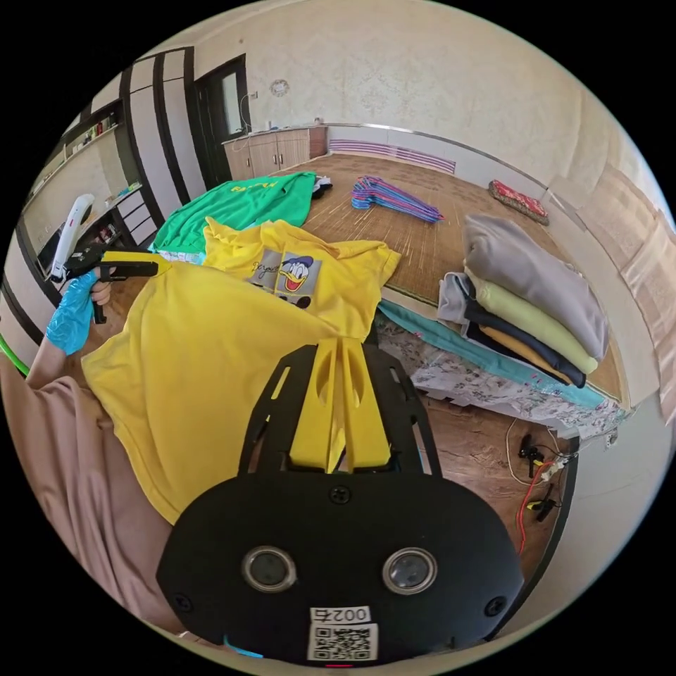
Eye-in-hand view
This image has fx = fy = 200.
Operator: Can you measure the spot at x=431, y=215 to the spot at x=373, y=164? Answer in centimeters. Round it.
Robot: roughly 160 centimeters
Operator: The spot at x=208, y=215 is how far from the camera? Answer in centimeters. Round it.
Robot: roughly 69 centimeters
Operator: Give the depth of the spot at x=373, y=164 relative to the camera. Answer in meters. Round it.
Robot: roughly 1.60 meters
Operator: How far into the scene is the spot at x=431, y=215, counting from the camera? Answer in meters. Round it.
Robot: roughly 0.71 meters
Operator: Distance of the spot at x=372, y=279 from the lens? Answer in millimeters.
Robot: roughly 462 millimeters
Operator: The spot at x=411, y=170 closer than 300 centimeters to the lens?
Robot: yes
